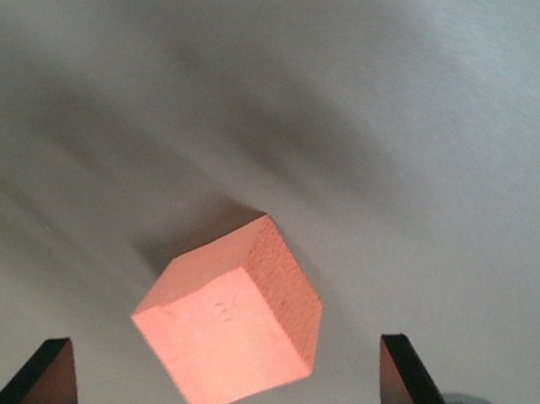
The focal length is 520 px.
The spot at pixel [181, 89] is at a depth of 26.8 centimetres.
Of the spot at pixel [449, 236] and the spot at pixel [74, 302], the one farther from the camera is the spot at pixel [74, 302].
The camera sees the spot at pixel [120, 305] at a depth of 31.9 centimetres.
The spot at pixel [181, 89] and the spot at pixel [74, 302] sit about 15.2 centimetres from each other.
